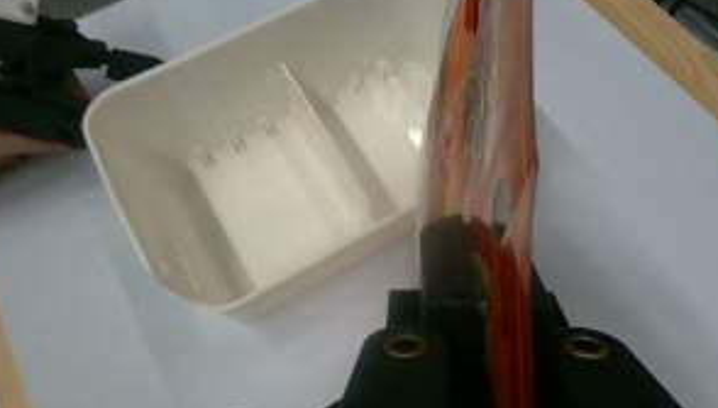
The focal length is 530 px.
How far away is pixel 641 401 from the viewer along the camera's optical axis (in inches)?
2.26

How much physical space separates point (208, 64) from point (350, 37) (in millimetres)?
99

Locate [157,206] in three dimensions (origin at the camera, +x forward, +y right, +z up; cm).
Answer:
(35.5, -12.8, -0.2)

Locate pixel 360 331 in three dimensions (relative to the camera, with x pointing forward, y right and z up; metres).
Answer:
(0.335, 0.001, -0.081)

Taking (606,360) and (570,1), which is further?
(570,1)

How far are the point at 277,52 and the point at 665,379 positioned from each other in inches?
12.59

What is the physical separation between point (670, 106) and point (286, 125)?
290 mm

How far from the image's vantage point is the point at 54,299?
0.37 m

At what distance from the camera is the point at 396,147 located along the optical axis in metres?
0.39

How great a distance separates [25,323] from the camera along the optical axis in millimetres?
366

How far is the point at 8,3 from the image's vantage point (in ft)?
1.03

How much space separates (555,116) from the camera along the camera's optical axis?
39.4 centimetres

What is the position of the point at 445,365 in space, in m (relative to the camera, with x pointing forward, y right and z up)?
(0.067, 0.011, -0.021)

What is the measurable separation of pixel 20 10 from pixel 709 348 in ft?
1.46

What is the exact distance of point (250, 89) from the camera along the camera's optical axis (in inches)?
14.61

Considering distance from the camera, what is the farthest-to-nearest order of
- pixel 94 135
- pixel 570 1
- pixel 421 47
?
pixel 570 1
pixel 421 47
pixel 94 135

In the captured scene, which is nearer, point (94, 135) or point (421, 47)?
point (94, 135)

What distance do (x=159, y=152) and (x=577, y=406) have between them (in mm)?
359

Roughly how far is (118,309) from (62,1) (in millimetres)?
1349

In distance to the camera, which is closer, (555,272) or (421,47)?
(555,272)

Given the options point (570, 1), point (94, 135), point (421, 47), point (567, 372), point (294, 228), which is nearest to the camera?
point (567, 372)

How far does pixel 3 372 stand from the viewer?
36.3cm

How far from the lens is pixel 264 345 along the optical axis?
0.34 meters
